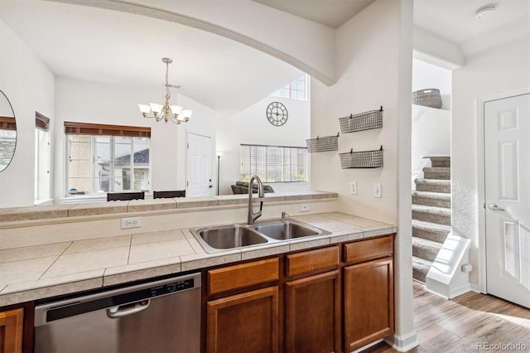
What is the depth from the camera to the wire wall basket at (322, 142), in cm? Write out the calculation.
Opposite edges: (306, 147), (338, 141)
True span across the line of sight ≈ 31.4 cm
Span in the image = √((338 - 306)² + (147 - 141)²) = 33 px
Focal length ≈ 240 px
Depth = focal length × true span / span in the image = 240 × 31.4 / 33 = 228.4 cm
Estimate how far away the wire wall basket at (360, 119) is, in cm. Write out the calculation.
Opposite edges: (339, 124), (382, 117)
True span across the line of sight ≈ 36.0 cm
Span in the image = √((382 - 339)² + (124 - 117)²) = 44 px
Depth = focal length × true span / span in the image = 240 × 36.0 / 44 = 196.4 cm
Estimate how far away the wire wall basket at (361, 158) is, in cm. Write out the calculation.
Opposite edges: (340, 161), (383, 156)
True span across the line of sight ≈ 35.4 cm
Span in the image = √((383 - 340)² + (161 - 156)²) = 43 px
Depth = focal length × true span / span in the image = 240 × 35.4 / 43 = 197.6 cm
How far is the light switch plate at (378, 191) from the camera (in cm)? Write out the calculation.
Opposite edges: (378, 183), (378, 198)
True span across the line of sight ≈ 11.9 cm
Span in the image = 198 - 183 = 15 px
Depth = focal length × true span / span in the image = 240 × 11.9 / 15 = 190.4 cm
